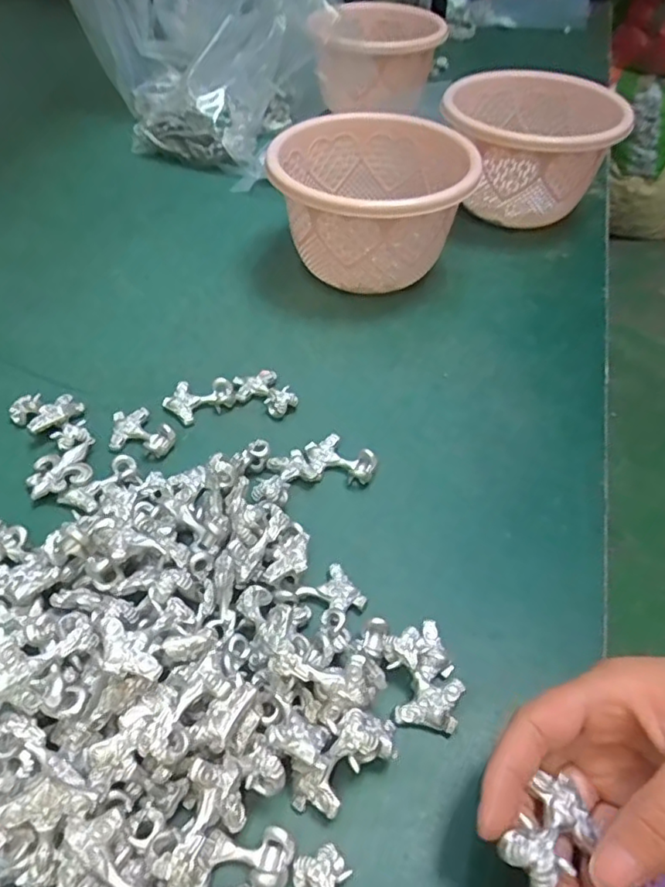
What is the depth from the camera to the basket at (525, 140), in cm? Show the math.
Edge pixels: (441, 114), (634, 114)
Physical span across the line of sight ≈ 16.7 cm
Span in the image = 634 − 441 = 193 px
Focal length ≈ 600 px
Depth = focal length × physical span ÷ span in the image = 600 × 16.7 ÷ 193 = 51.9 cm
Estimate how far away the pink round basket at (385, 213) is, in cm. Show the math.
Edge pixels: (265, 169), (481, 169)
Physical span across the line of sight ≈ 16.1 cm
Span in the image = 481 − 265 = 216 px
Depth = focal length × physical span ÷ span in the image = 600 × 16.1 ÷ 216 = 44.7 cm
